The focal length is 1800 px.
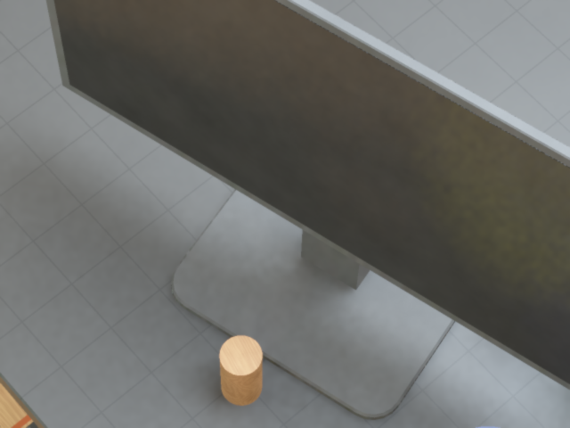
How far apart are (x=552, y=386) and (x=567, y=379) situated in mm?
110

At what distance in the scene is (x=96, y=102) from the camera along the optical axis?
58.39 inches

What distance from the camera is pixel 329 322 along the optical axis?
1490 millimetres

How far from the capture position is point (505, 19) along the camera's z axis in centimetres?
163.3

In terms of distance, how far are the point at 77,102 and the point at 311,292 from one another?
0.276m

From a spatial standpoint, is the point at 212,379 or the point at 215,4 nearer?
the point at 215,4

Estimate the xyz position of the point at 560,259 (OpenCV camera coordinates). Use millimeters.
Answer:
(187, 31, 1221)

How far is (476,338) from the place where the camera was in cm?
149.6

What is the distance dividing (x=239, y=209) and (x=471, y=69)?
0.826 ft

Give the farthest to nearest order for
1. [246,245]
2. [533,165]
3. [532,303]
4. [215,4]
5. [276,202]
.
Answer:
[246,245] → [276,202] → [532,303] → [215,4] → [533,165]

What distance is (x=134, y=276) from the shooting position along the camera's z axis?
4.975 feet

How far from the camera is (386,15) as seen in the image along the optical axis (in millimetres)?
1633

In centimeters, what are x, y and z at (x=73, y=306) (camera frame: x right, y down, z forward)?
(-17.7, 7.7, 150.4)

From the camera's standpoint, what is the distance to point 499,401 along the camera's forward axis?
1472 mm

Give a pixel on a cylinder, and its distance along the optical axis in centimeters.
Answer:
(240, 370), 140.8 centimeters

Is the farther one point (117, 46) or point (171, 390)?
point (171, 390)

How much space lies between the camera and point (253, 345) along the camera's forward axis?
1.417 meters
